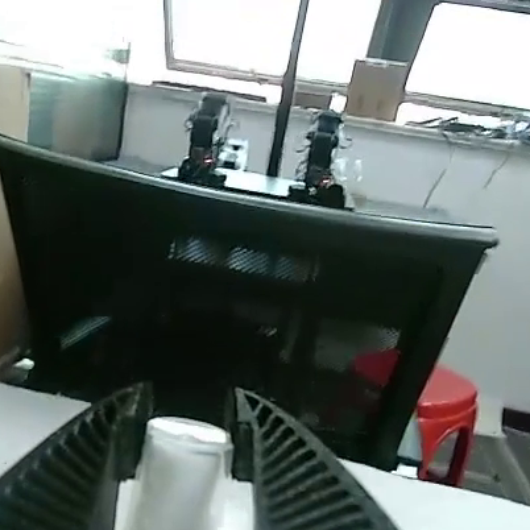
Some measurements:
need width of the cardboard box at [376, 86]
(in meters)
0.18 meters
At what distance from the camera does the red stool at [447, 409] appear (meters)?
1.33 meters
